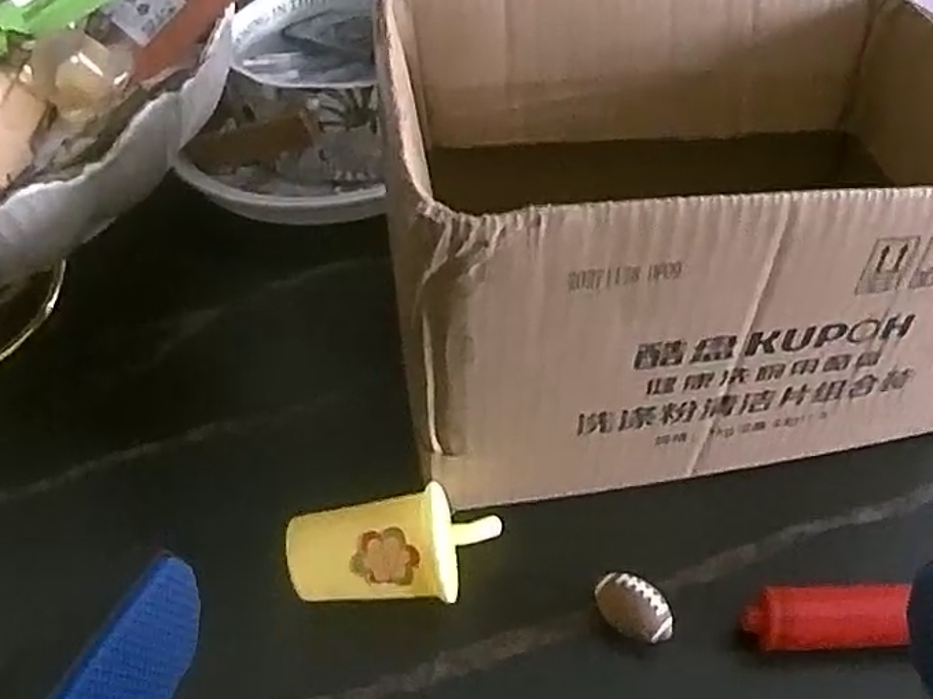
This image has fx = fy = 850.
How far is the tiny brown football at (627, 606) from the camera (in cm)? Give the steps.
Real size: about 3.2 cm
Opposite edges: (593, 589), (673, 629)
Apparent size = sqrt((673 - 593)^2 + (629 - 589)^2) = 89 px
Distance from the camera = focal length * real size / apparent size = 850 * 3.2 / 89 = 30.6 cm
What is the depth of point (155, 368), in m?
0.364
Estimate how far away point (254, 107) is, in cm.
42.0
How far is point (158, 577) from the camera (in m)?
0.096
